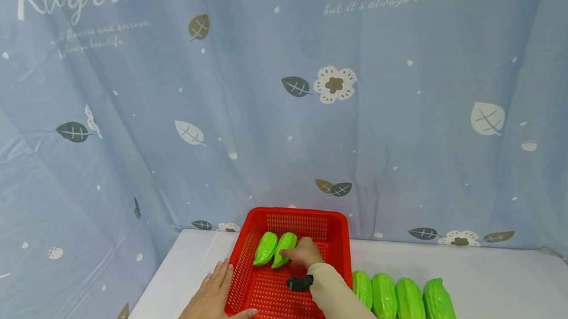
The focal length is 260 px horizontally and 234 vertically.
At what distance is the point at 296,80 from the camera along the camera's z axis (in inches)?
21.83

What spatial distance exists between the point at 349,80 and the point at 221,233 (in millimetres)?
587

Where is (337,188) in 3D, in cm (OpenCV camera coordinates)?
(13.2, 8.2, 67.8)

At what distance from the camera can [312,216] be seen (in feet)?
2.380

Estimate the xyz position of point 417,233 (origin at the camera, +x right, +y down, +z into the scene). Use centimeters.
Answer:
(35.2, 21.8, 72.9)

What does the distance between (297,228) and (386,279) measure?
250mm

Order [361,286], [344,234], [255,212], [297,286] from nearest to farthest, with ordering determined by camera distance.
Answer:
[297,286] → [361,286] → [344,234] → [255,212]

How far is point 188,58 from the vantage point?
1.756 feet

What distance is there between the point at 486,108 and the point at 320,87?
0.307m

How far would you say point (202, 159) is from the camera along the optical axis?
0.668m

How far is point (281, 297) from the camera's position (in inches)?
23.44

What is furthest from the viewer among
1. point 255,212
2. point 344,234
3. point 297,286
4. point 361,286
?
point 255,212

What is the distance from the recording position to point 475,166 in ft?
2.014

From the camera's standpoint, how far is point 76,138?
0.459 m

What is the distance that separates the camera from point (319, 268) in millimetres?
499

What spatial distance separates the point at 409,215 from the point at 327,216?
0.201m

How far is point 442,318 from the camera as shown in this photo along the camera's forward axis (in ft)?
1.701

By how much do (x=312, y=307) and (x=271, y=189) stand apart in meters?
0.323

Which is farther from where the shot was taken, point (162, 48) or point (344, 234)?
point (344, 234)

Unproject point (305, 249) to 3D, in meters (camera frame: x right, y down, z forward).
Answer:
(0.047, 0.219, 0.575)

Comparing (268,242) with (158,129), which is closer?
(158,129)

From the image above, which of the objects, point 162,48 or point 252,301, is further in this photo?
point 252,301

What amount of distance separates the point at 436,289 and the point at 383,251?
0.570ft
